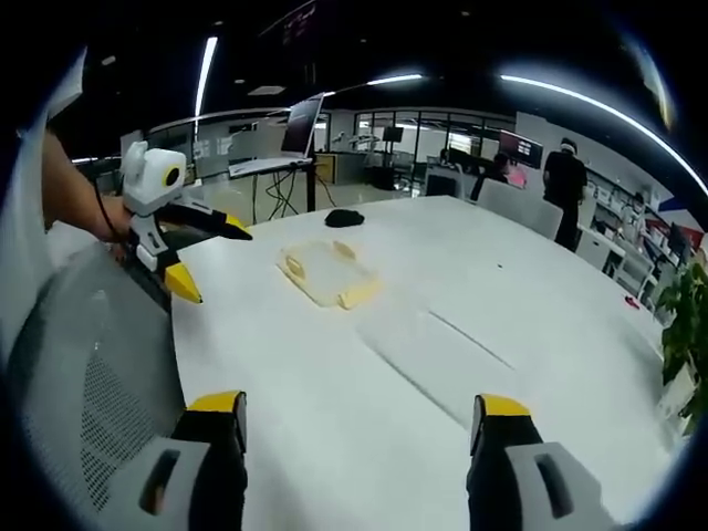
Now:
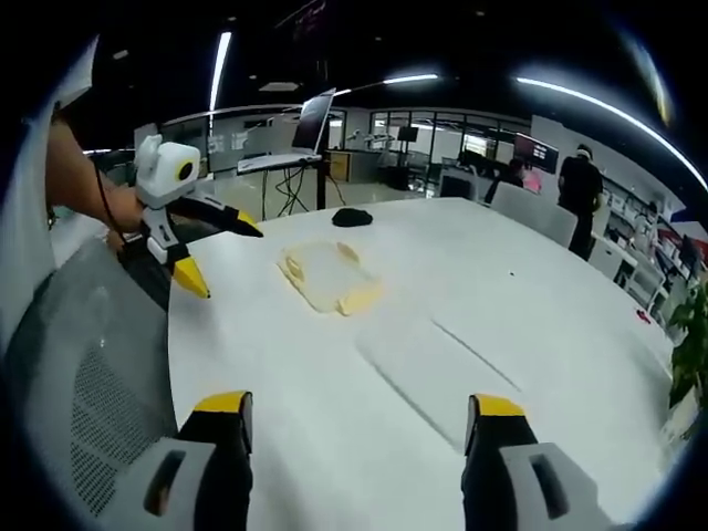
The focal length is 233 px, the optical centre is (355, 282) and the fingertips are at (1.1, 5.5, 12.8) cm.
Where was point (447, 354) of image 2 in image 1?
[447, 342]
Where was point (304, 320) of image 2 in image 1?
[306, 316]
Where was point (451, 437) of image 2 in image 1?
[459, 416]
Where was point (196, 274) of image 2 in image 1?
[188, 280]
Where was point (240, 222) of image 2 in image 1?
[229, 226]
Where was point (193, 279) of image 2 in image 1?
[185, 284]
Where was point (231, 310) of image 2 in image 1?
[229, 312]
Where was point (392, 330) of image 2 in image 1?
[392, 321]
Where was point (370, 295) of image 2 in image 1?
[368, 290]
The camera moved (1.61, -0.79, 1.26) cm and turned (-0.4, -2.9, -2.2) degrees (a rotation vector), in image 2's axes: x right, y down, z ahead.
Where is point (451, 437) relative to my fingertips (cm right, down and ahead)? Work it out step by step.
In image 1: (459, 416)
Lens distortion: too large to triangulate
Depth ≈ 16.4 cm
Right of the camera ≈ 8.7 cm
Down from the camera ≈ 14.0 cm
From the fingertips = (right, down, depth) - fingertips = (8.7, 14.0, 16.4) - (1.1, 5.5, 12.8) = (7.6, 8.5, 3.6) cm
Between the fingers? no
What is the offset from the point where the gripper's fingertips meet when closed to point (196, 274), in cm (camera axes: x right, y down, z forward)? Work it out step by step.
In image 1: (188, 280)
Lens distortion: too large to triangulate
Depth ≈ 20.1 cm
Right of the camera ≈ -16.5 cm
Down from the camera ≈ -0.8 cm
From the fingertips = (right, down, depth) - fingertips = (-16.5, -0.8, 20.1) - (1.1, 5.5, 12.8) = (-17.6, -6.3, 7.3) cm
Between the fingers? no
